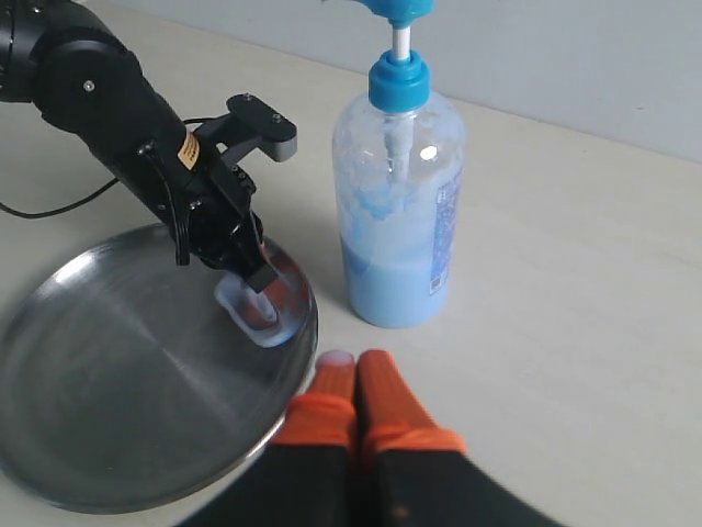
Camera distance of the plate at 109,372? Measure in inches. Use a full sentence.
By my estimate, the plate at 109,372 is 17.3 inches from the camera.
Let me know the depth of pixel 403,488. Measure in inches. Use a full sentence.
The camera sees pixel 403,488 at a depth of 2.7 inches.
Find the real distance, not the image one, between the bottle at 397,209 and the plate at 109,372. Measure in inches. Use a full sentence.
distance from the bottle at 397,209 to the plate at 109,372 is roughly 10.7 inches
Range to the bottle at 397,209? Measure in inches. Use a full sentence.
The camera is separated from the bottle at 397,209 by 13.8 inches.
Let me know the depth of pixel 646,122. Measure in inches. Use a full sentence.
The depth of pixel 646,122 is 22.5 inches.
